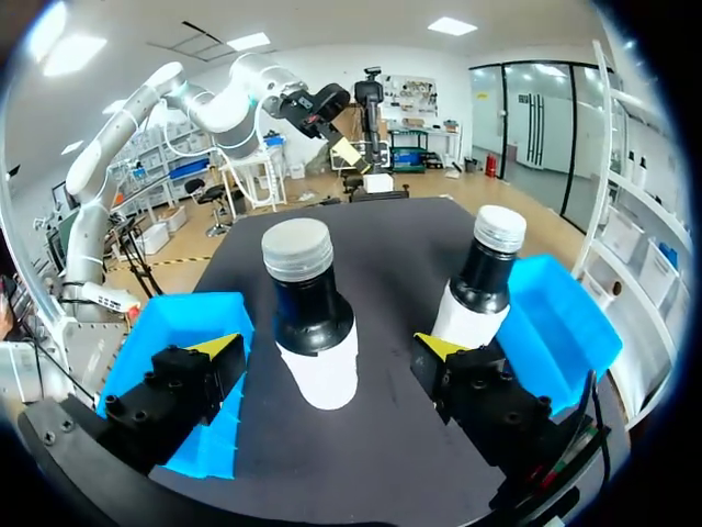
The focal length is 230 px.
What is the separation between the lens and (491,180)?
3.273 m

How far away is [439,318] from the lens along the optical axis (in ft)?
0.654

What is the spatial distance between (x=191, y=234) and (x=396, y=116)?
394.4 cm

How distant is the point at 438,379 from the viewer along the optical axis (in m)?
0.075

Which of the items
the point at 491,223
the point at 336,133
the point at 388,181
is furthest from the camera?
the point at 388,181

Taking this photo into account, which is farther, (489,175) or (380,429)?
(489,175)

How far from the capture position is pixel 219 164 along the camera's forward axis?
3604 mm

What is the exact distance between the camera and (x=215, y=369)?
7.5 centimetres

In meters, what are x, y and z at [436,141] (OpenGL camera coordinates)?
(1.946, 2.317, -3.928)

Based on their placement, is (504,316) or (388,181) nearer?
(504,316)

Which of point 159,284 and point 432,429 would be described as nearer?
point 432,429

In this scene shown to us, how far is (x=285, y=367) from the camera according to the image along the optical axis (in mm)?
261

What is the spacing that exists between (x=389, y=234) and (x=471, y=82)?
5.212 m

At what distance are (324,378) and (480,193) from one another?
3455 millimetres

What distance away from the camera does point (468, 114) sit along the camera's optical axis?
364.0 centimetres

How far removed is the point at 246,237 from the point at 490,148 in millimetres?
4833

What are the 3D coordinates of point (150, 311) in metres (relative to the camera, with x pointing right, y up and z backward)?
(-0.280, -0.081, -0.256)

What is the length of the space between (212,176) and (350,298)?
3908 mm

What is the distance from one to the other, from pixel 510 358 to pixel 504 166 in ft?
14.804

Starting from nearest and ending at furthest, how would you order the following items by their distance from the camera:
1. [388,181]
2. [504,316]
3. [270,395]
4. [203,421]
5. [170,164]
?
[203,421] < [504,316] < [270,395] < [388,181] < [170,164]

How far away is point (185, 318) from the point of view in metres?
0.287

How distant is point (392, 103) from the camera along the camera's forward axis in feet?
11.680

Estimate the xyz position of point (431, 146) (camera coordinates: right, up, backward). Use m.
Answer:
(1.854, 2.201, -3.986)
